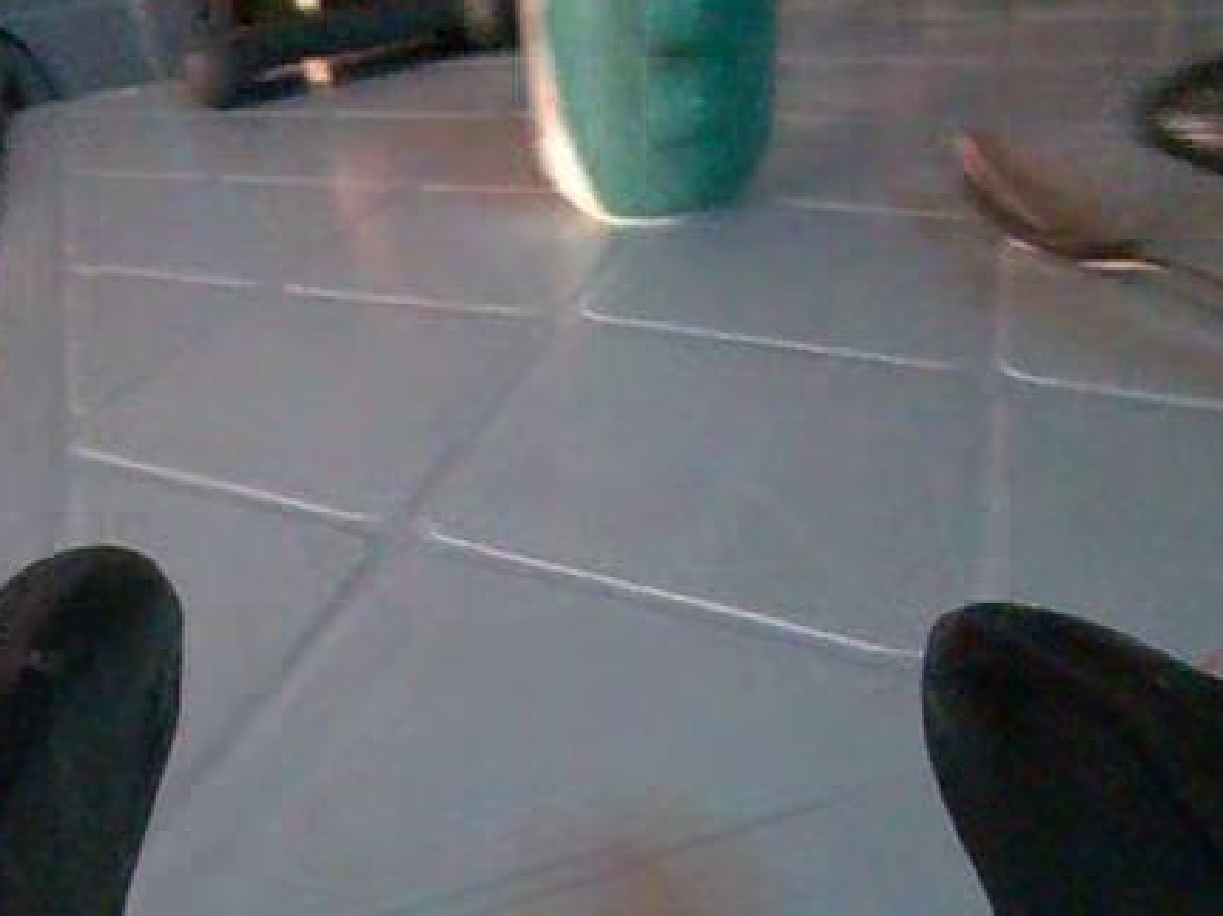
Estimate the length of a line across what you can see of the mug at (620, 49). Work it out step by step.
Actual size ≈ 7.9 cm
Edges: (521, 49), (775, 49)
Size in the image = 775 − 521 = 254 px
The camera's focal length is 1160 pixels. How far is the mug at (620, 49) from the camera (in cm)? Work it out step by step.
Depth = focal length × actual size ÷ size in the image = 1160 × 7.9 ÷ 254 = 36.1 cm
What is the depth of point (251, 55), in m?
0.630
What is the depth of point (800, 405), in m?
0.263
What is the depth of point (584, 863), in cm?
16.2
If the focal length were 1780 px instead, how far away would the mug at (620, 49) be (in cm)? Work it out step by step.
Depth = focal length × actual size ÷ size in the image = 1780 × 7.9 ÷ 254 = 55.4 cm
